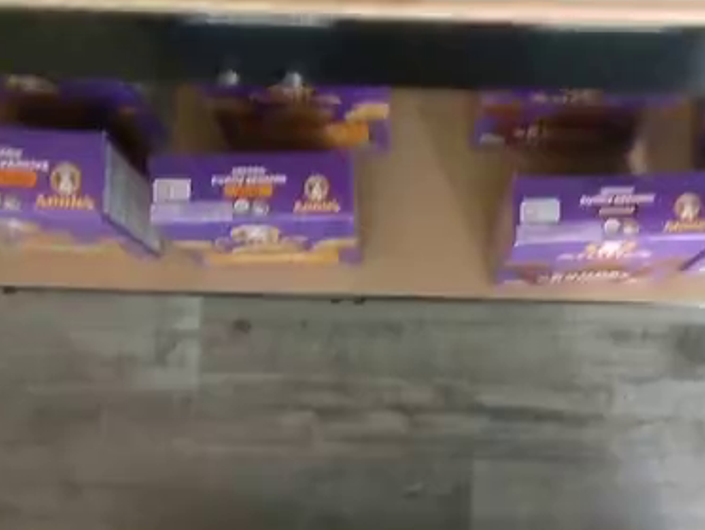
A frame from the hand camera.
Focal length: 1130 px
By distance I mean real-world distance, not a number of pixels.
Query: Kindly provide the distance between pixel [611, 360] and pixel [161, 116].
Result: Between pixel [611, 360] and pixel [161, 116], the distance is 44.3 centimetres.
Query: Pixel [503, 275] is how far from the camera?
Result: Seen from the camera, pixel [503, 275] lies at a depth of 90.0 centimetres.
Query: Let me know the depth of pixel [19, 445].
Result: Looking through the camera, pixel [19, 445] is about 102.3 centimetres away.
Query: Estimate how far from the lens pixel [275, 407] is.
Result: The distance from the camera to pixel [275, 407] is 101.9 centimetres.
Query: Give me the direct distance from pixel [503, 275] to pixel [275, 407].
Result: Between pixel [503, 275] and pixel [275, 407], the distance is 25.4 centimetres.
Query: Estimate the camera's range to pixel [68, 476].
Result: From where the picture was taken, pixel [68, 476] is about 101.7 centimetres away.
